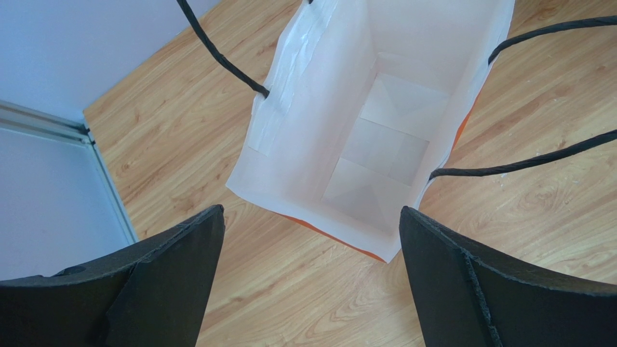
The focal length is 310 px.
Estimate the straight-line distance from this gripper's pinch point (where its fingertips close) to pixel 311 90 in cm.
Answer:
14.5

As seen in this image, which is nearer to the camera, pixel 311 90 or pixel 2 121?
pixel 311 90

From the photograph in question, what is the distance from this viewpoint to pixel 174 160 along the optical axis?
524 millimetres

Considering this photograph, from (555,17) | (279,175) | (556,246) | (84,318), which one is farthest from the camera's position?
(555,17)

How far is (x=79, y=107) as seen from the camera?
22.68 inches

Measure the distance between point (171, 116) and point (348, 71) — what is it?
344mm

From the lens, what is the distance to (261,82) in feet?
1.651

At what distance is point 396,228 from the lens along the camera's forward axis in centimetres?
42.7

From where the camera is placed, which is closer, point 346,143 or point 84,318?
point 84,318

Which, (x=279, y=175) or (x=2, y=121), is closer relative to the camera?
(x=279, y=175)

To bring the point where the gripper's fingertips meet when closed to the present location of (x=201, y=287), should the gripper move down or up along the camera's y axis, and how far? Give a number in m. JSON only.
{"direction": "down", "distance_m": 0.023}

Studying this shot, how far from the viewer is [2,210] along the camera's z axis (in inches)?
16.68

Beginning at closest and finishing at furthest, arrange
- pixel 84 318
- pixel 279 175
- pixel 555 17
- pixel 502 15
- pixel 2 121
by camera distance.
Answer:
pixel 84 318 → pixel 502 15 → pixel 279 175 → pixel 555 17 → pixel 2 121

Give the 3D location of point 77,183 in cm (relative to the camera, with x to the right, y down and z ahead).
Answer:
(-42.0, 1.3, 55.2)

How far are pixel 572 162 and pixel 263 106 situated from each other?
400 mm

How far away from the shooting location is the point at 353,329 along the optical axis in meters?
0.424

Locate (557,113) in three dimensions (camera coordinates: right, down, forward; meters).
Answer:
(0.314, -0.081, 0.397)

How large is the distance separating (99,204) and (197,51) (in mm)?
330

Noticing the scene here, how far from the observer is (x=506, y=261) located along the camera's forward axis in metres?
0.084

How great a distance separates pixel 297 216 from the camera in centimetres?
19.6

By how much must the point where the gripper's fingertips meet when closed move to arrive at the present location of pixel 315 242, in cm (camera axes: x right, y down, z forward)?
(0.5, 7.6, 30.2)

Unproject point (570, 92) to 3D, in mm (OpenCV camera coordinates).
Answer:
(330, -108, 396)

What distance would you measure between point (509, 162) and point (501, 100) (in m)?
0.084

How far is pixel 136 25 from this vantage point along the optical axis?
0.498 m

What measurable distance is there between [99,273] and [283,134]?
17.7 centimetres

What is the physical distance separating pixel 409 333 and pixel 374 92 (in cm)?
33.4

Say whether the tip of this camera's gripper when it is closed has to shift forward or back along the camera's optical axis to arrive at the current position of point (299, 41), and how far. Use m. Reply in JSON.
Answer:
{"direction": "forward", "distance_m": 0.072}
